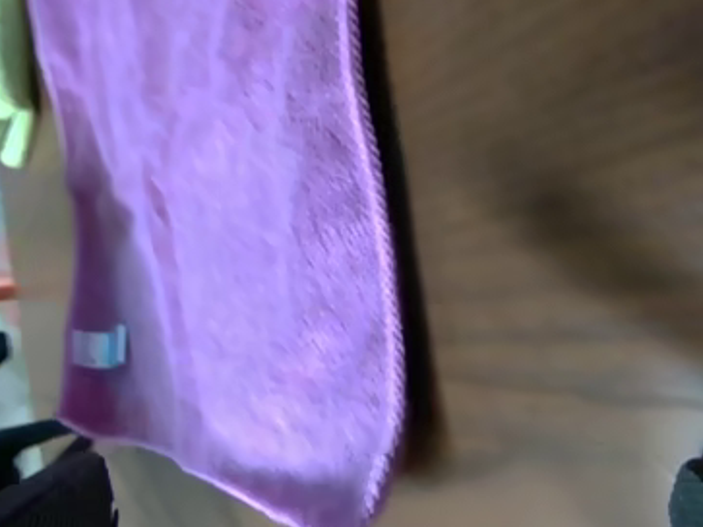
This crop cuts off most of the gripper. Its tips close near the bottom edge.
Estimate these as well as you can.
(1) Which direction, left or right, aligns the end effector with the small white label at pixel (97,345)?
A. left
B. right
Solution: A.
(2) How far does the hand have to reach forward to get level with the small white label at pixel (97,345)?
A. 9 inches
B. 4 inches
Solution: A.
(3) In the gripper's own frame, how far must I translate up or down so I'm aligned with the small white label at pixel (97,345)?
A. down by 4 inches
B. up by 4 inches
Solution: A.
